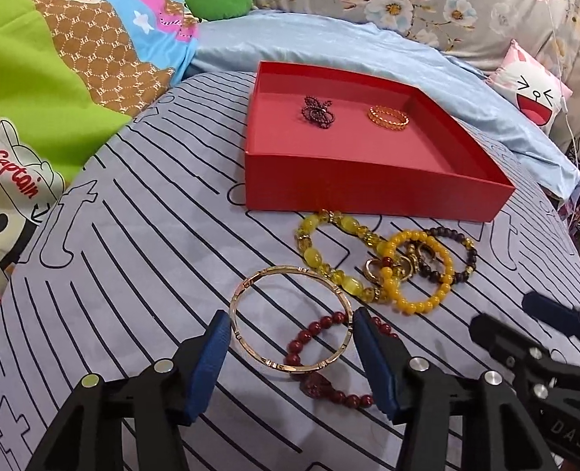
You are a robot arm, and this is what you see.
Query: How much farther from the camera is the surface at (140, 104) than the surface at (402, 381)? Answer in meters.
Result: 0.241 m
Query: How far is the surface at (180, 190) from me, looking through this camera? Answer in meters.
Result: 0.199 m
Query: Quick one: how much further out is the surface at (331, 31) than the surface at (451, 109)? Answer in meters.
Result: 0.275 m
Query: Where along the depth axis is the surface at (285, 119), counting from the camera? Answer in meters.
Result: 0.286 m
Query: What is the distance between the camera and the surface at (464, 261)? Answer in meters.
Result: 0.188 m
Query: Distance of the surface at (180, 190) relative to the surface at (140, 104)? Answer in meters.
Result: 0.227 m
